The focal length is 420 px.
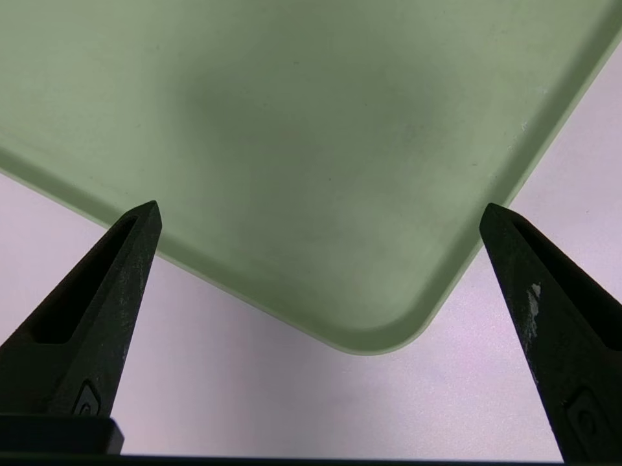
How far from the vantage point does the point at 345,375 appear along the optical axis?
0.760 ft

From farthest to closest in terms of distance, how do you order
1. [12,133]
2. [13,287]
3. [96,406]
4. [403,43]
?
1. [13,287]
2. [12,133]
3. [403,43]
4. [96,406]

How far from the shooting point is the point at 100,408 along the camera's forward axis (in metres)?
0.078

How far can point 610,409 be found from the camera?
0.232ft

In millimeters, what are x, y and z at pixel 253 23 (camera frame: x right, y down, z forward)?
(-27, -97, 192)

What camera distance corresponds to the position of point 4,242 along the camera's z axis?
227 mm

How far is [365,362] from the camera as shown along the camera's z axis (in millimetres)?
229

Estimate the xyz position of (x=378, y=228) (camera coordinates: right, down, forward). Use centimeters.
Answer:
(3.3, -0.2, 21.0)

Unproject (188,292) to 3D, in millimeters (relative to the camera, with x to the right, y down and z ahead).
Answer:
(-67, 33, 227)

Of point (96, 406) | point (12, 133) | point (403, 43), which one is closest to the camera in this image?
point (96, 406)

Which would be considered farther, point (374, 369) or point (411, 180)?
point (374, 369)

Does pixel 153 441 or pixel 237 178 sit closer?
pixel 237 178

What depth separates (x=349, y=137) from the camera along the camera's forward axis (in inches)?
7.91

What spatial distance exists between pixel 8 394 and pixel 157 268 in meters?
0.171

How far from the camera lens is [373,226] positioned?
0.210 meters

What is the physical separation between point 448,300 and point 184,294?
0.140 m

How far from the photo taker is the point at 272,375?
23.5 centimetres

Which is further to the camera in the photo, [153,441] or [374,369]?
[153,441]

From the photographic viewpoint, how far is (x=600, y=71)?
0.191m

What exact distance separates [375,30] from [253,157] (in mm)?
80

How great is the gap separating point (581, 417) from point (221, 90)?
0.183 metres

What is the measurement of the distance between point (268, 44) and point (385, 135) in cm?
6.9

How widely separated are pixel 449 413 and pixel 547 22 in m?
0.196
